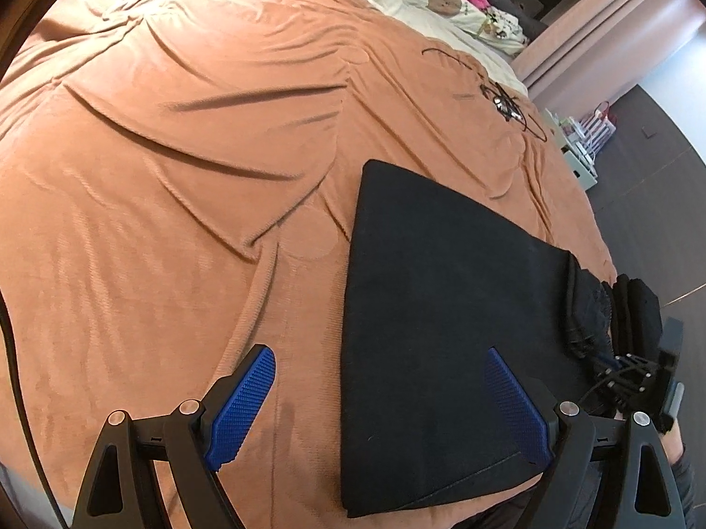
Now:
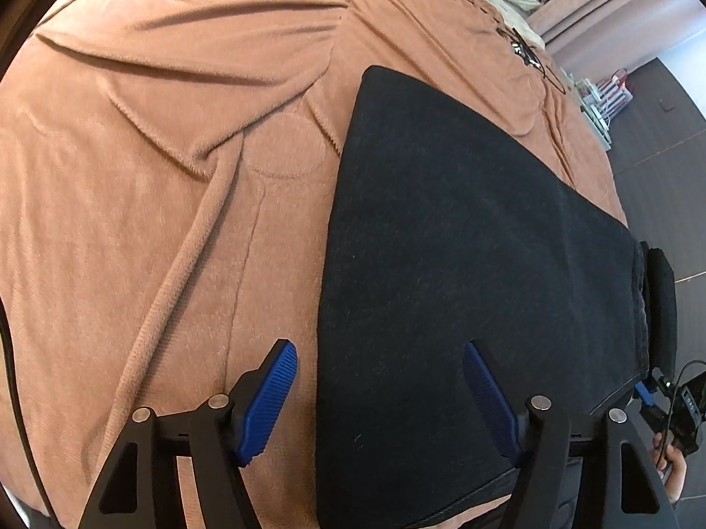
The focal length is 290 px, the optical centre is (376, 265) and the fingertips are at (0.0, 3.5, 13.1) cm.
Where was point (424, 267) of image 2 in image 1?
[413, 322]
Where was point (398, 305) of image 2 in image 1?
[397, 349]
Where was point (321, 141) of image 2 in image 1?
[334, 230]
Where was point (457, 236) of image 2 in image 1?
[438, 297]
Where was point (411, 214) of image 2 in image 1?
[404, 282]
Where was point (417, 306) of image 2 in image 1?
[411, 349]
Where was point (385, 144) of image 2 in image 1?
[382, 229]
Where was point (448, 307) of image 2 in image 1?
[433, 349]
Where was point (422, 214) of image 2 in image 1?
[412, 282]
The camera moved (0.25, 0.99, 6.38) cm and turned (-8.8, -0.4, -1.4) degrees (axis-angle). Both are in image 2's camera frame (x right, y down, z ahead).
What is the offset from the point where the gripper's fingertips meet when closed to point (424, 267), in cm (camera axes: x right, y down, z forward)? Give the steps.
Match in image 1: (413, 322)
Lens distortion: too large to triangulate
Depth ≈ 15.0 cm
Right of the camera = (x - centre x) × depth / focal length = (424 - 376) × 15.0 / 290 = 2.5 cm
Down from the camera = (y - centre y) × depth / focal length = (267 - 265) × 15.0 / 290 = 0.1 cm
Offset = (right, down, depth) - fingertips = (2.5, 0.1, 15.0) - (0.0, 3.5, 13.1) = (2.5, -3.4, 1.9) cm
Is that point where the fingertips would close? no
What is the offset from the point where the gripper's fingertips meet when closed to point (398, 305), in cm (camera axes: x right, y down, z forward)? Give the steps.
Match in image 1: (397, 349)
Lens distortion: small
Without the rotation = (397, 349) rotated by (8.8, 0.4, 1.4) degrees = (397, 303)
Parallax in y = 303 - 305 = -2 px, too small to triangulate
Depth ≈ 13.8 cm
Right of the camera = (x - centre x) × depth / focal length = (398 - 376) × 13.8 / 290 = 1.0 cm
Down from the camera = (y - centre y) × depth / focal length = (305 - 265) × 13.8 / 290 = 1.9 cm
Offset = (right, down, depth) - fingertips = (1.0, 1.9, 13.8) - (0.0, 3.5, 13.1) = (1.0, -1.6, 0.7) cm
Is that point where the fingertips would close? maybe
